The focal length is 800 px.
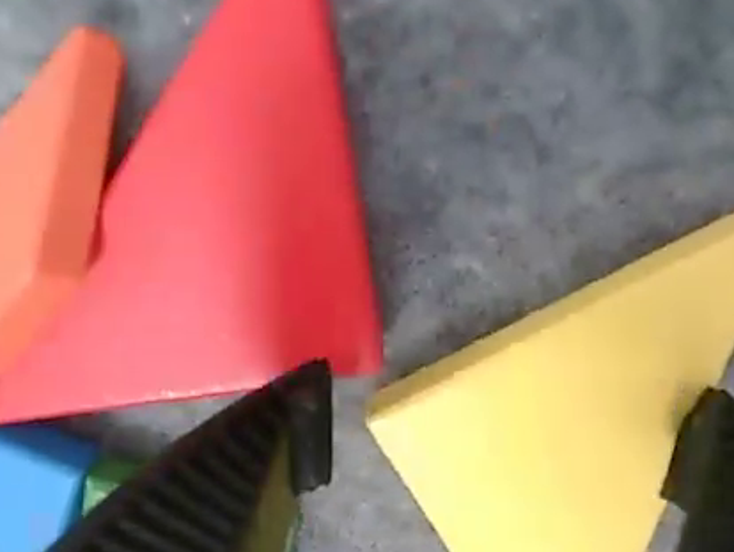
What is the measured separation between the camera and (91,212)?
4.39 inches

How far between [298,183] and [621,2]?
5.0 centimetres

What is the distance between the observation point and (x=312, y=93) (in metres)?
0.107

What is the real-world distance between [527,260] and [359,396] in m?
0.035

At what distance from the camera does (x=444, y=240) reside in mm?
122

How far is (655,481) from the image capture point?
118 mm

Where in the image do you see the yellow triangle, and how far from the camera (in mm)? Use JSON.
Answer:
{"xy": [582, 364], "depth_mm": 112}

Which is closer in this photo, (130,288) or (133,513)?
(133,513)

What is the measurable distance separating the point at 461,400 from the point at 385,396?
0.011m

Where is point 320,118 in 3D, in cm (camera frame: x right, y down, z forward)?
(-0.6, -2.1, 10.8)

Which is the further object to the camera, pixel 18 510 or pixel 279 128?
pixel 18 510

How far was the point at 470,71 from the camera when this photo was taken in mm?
112

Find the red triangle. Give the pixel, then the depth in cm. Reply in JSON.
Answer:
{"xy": [227, 238], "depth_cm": 11.5}

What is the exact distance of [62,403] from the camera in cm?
12.6

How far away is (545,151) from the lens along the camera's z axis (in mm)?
115

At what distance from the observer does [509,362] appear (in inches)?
4.38

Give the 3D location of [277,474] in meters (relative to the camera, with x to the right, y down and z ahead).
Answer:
(-0.011, 0.025, 0.104)

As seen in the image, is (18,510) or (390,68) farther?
(18,510)

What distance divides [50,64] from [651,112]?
8.4 cm
